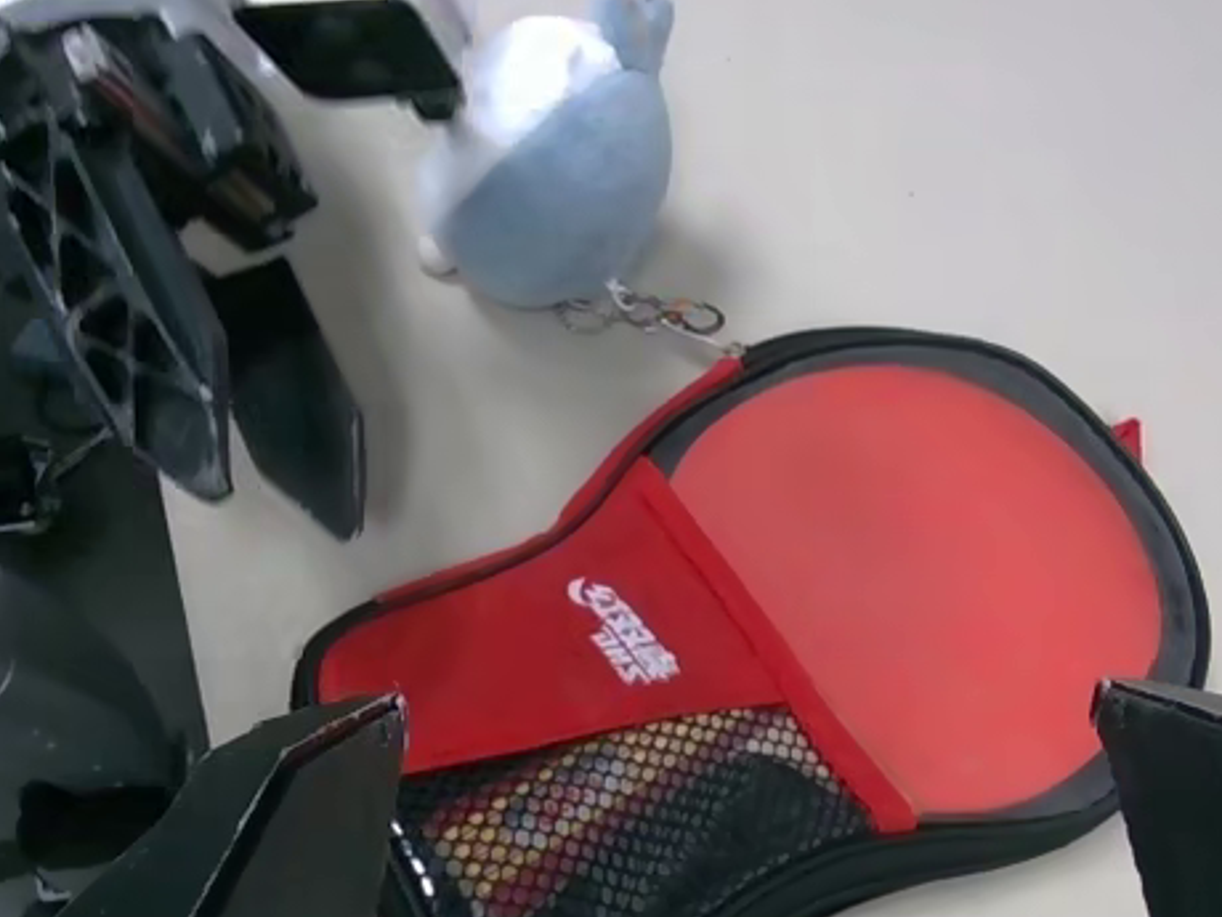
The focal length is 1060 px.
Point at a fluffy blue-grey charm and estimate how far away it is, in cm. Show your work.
Position in the image: (545, 179)
Edge pixels: (431, 148), (670, 148)
Apparent size = 670 - 431 = 239 px
Physical size ≈ 7.4 cm
Depth = focal length · physical size / apparent size = 1060 · 7.4 / 239 = 32.8 cm
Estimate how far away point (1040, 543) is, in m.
0.330
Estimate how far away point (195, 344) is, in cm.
18.9
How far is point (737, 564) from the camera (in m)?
0.300
